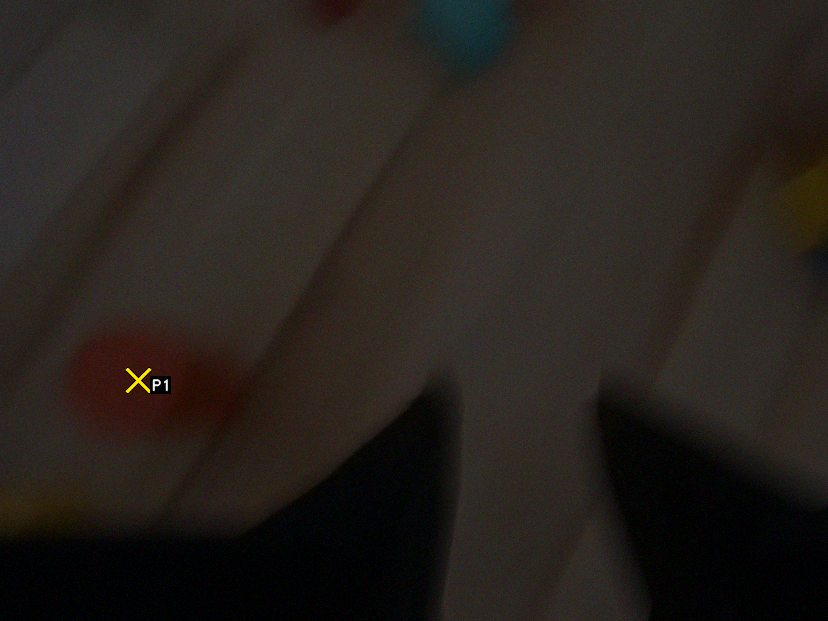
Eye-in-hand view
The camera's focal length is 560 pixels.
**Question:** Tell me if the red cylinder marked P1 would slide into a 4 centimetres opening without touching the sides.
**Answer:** Yes.

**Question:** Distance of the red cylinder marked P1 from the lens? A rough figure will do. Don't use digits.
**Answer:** Fourteen centimetres.

